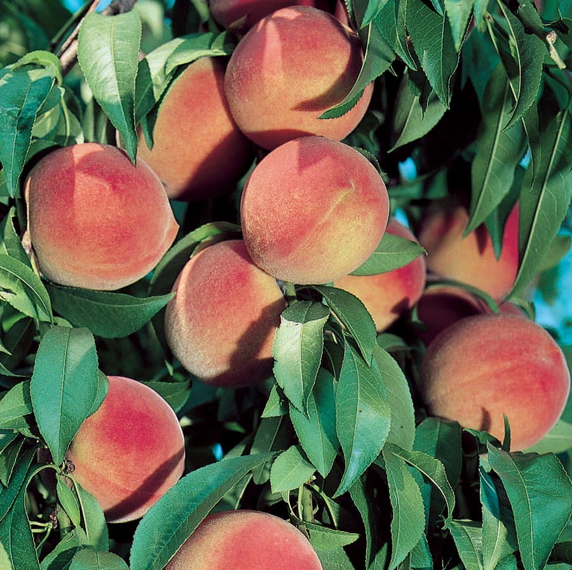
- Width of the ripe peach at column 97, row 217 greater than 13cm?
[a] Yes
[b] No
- b
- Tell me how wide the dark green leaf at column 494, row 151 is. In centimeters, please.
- 2.7cm
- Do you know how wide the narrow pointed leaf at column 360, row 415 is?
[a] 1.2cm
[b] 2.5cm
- b
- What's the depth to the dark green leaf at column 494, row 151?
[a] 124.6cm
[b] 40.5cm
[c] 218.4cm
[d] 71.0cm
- d
